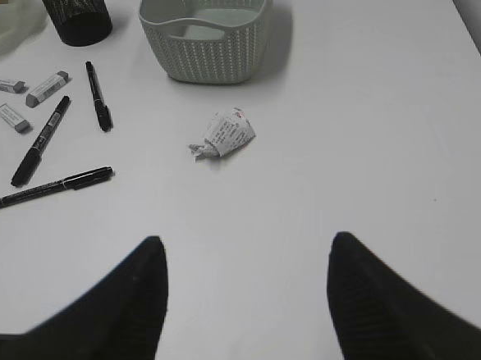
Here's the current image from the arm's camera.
Question: How far off is the basket at pixel [206, 41] from the fingertips in each gripper direction in inches? Return JSON. Positive means right and up and forward.
Answer: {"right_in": -1.6, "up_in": 1.1, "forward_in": 14.9}

Question: whats the distance gripper tips -> the black pen at pixel [102, 111]
I need it in inches. Return JSON.
Answer: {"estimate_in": 16.5}

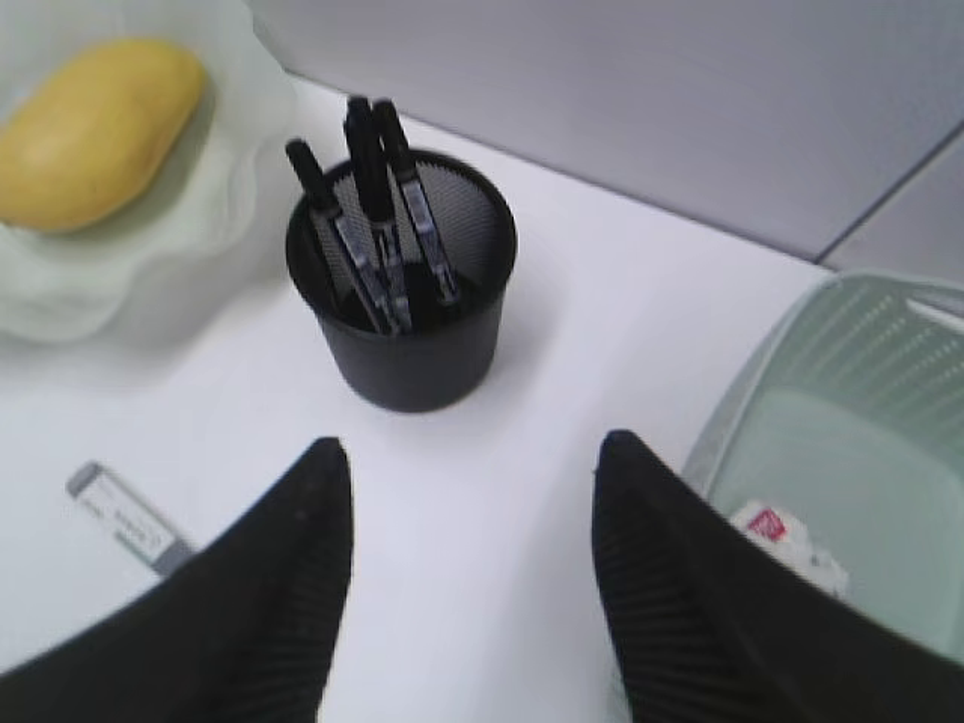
Question: How far off is the black pen at pixel [323, 204] from the fingertips in each gripper direction in inches? Return JSON. Use signs: + is right and up and forward.
Answer: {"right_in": -2.0, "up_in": 0.3, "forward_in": 6.2}

Question: whats the distance gripper tips -> the pen holder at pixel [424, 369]
I need it in inches. Return JSON.
Answer: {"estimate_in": 6.3}

